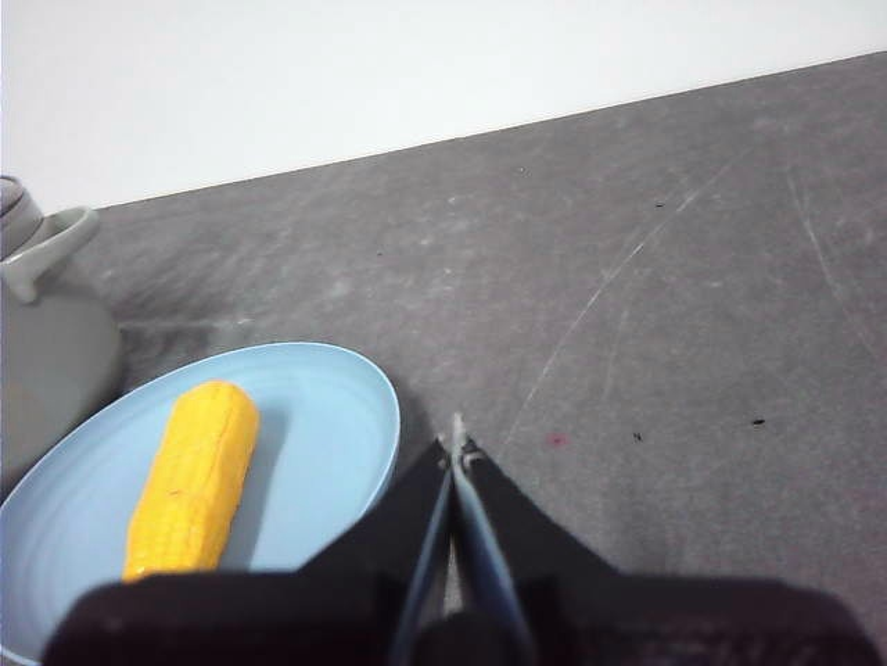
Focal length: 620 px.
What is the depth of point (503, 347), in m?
0.368
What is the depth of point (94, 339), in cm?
37.3
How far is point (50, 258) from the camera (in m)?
0.322
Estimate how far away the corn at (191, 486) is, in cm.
26.7
